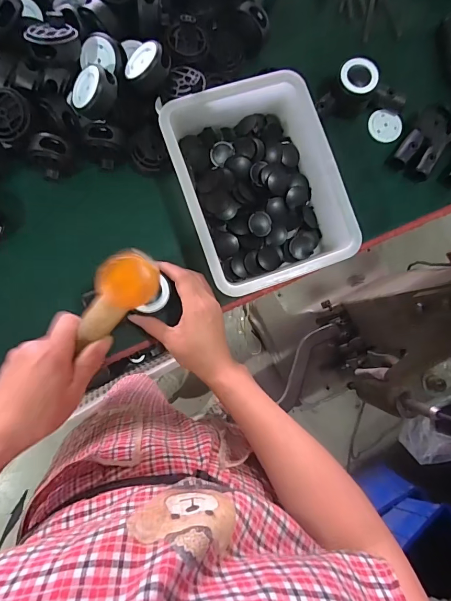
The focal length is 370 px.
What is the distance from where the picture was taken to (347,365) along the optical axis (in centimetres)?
117.5

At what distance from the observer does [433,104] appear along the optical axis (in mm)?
488

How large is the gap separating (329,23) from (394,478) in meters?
1.233

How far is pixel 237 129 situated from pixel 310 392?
38.60 inches

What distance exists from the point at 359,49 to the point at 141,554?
0.625 metres

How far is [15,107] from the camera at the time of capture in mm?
406

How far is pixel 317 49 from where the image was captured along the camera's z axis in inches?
20.24

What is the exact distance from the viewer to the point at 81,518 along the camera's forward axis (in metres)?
0.307

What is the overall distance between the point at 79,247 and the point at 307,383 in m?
0.943

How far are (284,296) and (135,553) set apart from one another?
1110 millimetres

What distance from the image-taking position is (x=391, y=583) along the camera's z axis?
9.41 inches

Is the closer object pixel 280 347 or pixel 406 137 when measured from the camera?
pixel 406 137

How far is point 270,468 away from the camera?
0.378m

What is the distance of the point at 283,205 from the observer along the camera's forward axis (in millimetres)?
477

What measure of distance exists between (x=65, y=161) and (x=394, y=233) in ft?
1.404

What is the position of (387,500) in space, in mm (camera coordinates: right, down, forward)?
(494, 611, 1138)

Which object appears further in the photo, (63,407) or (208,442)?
(208,442)

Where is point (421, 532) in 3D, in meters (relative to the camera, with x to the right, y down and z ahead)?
(0.501, 0.593, 0.953)

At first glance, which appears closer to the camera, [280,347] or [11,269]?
[11,269]

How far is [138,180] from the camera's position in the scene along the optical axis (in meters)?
0.474

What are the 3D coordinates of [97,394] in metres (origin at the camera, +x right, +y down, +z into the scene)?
(-0.317, 0.233, 0.919)

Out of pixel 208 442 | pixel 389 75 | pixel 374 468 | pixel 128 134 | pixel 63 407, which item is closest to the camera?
pixel 63 407

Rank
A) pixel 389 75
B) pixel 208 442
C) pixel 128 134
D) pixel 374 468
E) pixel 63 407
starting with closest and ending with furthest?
pixel 63 407 < pixel 208 442 < pixel 128 134 < pixel 389 75 < pixel 374 468
